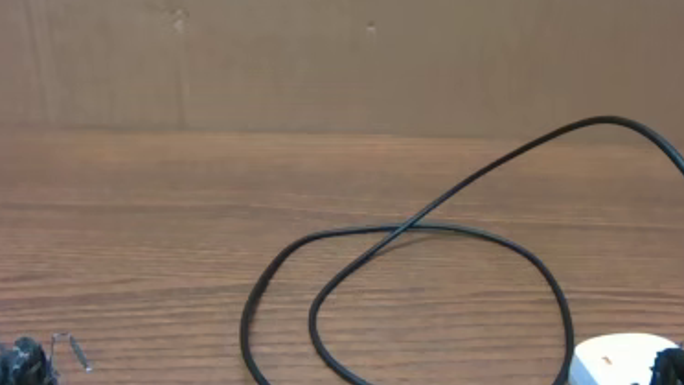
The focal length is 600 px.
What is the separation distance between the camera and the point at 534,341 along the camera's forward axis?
0.368 m

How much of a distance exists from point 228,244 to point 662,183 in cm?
39.9

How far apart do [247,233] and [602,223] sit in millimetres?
288

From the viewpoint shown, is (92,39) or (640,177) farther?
(92,39)

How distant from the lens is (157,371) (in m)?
0.345

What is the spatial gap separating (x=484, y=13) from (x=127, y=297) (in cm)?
40.9

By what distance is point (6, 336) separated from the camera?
0.367 m

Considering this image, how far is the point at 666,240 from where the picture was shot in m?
0.466

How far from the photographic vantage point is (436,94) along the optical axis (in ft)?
2.009

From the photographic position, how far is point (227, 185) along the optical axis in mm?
534

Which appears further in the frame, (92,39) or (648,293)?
(92,39)

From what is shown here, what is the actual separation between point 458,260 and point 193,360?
19.8 cm

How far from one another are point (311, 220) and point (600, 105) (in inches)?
13.32

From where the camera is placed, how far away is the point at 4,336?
0.367 m

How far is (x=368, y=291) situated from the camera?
1.343 ft

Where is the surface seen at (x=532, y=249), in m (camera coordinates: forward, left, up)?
(0.454, -0.146, -0.043)

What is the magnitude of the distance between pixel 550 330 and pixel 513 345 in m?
0.030

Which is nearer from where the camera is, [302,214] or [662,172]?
[302,214]

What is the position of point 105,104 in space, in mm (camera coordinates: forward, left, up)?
(635, 250, 94)

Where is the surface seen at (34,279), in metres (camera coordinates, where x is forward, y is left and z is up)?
(0.415, 0.209, -0.058)

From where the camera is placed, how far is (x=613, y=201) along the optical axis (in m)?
0.520

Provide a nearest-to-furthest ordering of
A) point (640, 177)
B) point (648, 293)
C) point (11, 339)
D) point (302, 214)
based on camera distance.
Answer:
1. point (11, 339)
2. point (648, 293)
3. point (302, 214)
4. point (640, 177)

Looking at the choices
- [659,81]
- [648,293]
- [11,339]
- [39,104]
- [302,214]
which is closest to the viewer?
[11,339]
